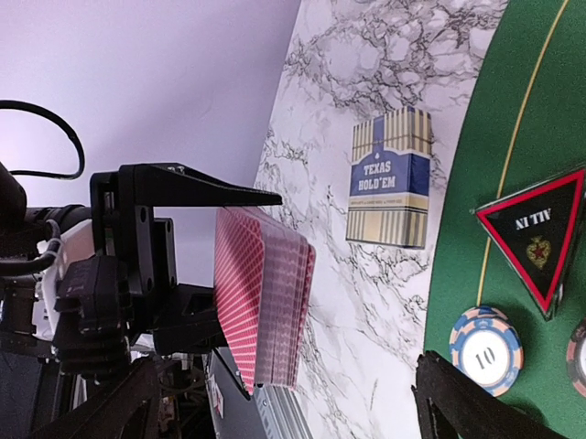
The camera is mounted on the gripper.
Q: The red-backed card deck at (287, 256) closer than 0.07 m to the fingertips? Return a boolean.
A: true
